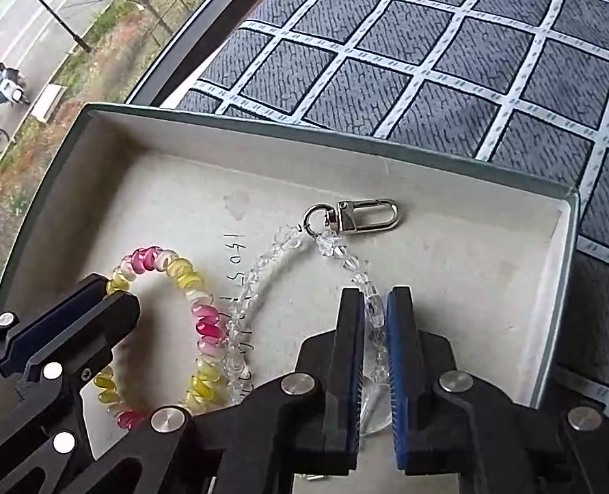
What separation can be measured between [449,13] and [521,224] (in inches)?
4.30

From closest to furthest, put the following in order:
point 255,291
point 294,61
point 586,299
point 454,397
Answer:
point 454,397
point 586,299
point 255,291
point 294,61

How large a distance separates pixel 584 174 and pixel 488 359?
7.3cm

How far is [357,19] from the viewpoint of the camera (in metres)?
0.179

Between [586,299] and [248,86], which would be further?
[248,86]

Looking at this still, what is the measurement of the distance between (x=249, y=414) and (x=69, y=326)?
0.303 feet

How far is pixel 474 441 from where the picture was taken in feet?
0.209

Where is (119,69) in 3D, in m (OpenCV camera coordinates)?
(-0.410, -0.361, 0.783)

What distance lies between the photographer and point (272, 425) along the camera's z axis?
7.2 cm

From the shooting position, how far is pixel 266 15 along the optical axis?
0.654 feet

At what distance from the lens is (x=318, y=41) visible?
0.598 ft

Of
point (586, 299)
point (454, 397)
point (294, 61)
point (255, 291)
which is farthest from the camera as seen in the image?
point (294, 61)

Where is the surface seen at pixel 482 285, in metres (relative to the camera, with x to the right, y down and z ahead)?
(0.055, 0.013, 0.122)

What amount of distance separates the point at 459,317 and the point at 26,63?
82.6 cm

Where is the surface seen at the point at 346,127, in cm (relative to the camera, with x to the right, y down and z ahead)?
(1.6, -4.8, 16.2)

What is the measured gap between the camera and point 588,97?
0.422 ft

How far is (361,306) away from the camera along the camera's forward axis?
11.5 cm

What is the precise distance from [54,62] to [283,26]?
2.303 ft

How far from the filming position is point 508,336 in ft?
0.377

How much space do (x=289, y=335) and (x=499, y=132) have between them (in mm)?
104

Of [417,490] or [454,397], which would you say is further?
[417,490]

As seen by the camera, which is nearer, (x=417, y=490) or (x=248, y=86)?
(x=417, y=490)

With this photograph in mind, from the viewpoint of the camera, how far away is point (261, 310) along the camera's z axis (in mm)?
144
